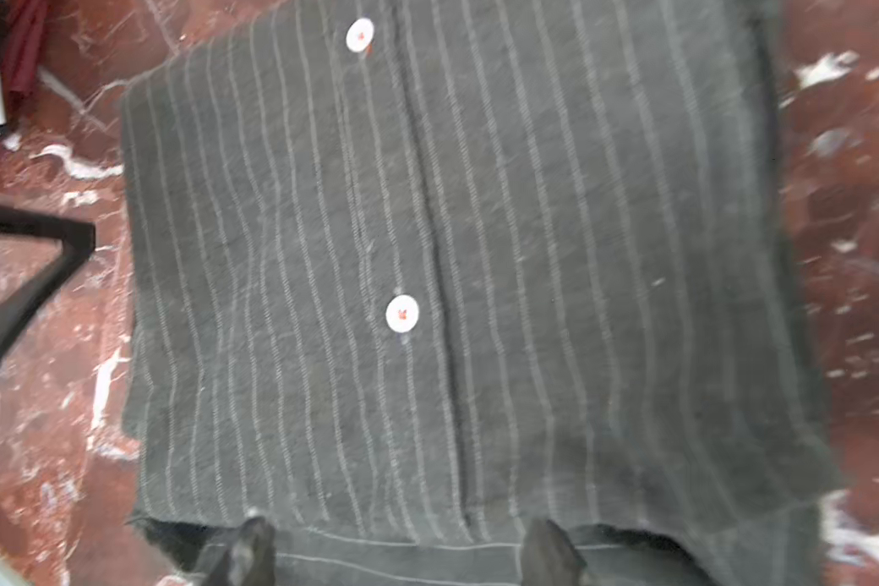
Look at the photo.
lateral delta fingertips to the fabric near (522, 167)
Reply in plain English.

Measured left/right from the fingertips, the fabric near (522, 167) sits 45 millimetres to the right.

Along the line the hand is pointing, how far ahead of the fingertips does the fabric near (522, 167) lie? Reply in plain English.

Counting only the direction the gripper points, the fabric near (522, 167) is ahead of the jaw tips by 113 millimetres.

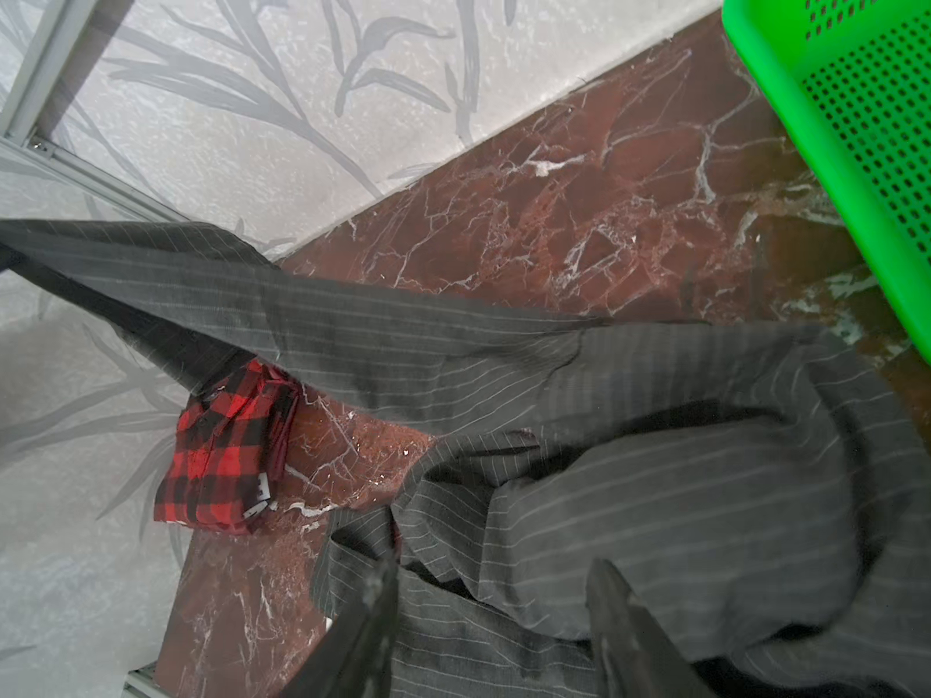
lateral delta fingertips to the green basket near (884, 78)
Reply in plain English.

Measured left/right from the fingertips, the green basket sits 311 millimetres to the right.

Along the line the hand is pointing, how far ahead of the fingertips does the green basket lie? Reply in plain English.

Counting only the direction the gripper points, the green basket is ahead of the jaw tips by 296 millimetres.

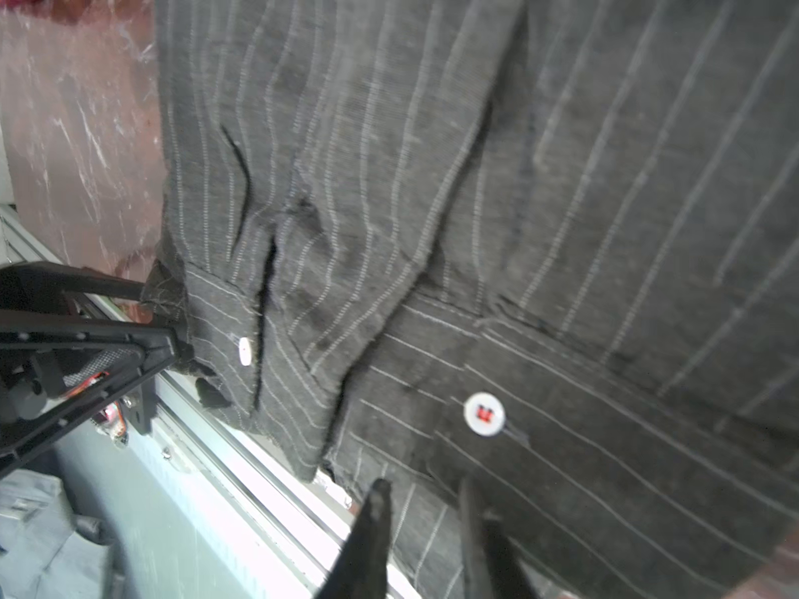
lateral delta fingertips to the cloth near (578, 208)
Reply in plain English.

Measured left/right from the fingertips, the cloth near (578, 208) sits 41 millimetres to the right.

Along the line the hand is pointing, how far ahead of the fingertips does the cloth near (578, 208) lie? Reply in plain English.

Counting only the direction the gripper points, the cloth near (578, 208) is ahead of the jaw tips by 24 millimetres.

